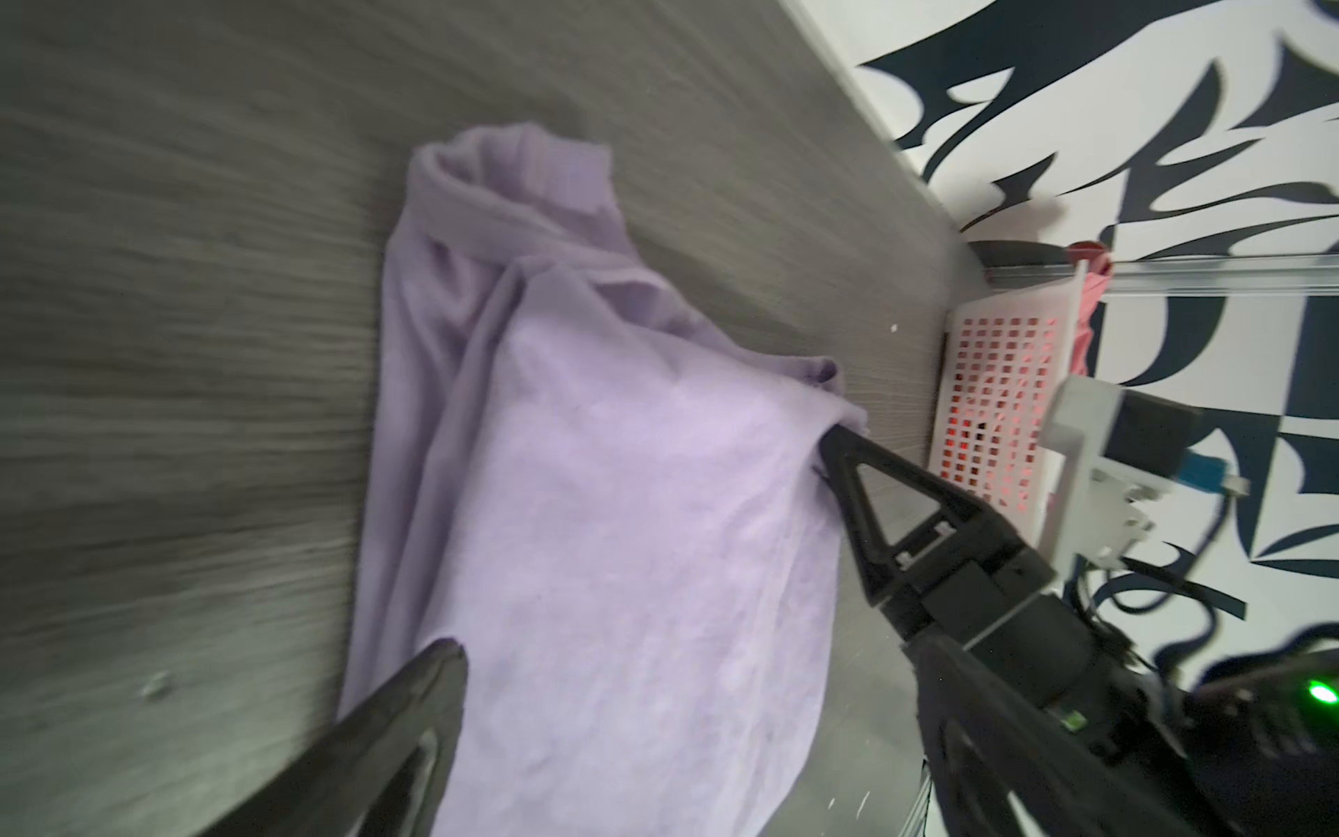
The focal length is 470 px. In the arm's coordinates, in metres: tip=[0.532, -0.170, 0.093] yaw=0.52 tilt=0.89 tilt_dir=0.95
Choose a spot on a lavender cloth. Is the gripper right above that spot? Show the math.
Lavender cloth: pixel (602, 527)
Going straight down, the gripper lands at: (502, 559)
Error right in the image ≈ 0.021 m
Error up in the image ≈ 0.009 m
Image right, in the arm's axes = (cos(yaw), sin(yaw)) = (cos(0.52), sin(0.52)) = (0.868, 0.497)
Image up, in the arm's axes = (-sin(yaw), cos(yaw)) = (-0.497, 0.868)
Move = error right · image right + error up · image up = 0.021 · (0.868, 0.497) + 0.009 · (-0.497, 0.868) = (0.014, 0.018) m
Goal = tip + move = (0.532, -0.170) + (0.014, 0.018) = (0.546, -0.152) m
Length of the move = √(0.014² + 0.018²) = 0.023 m
Lined up (within 0.02 m)? 0.023 ≥ 0.02, so no
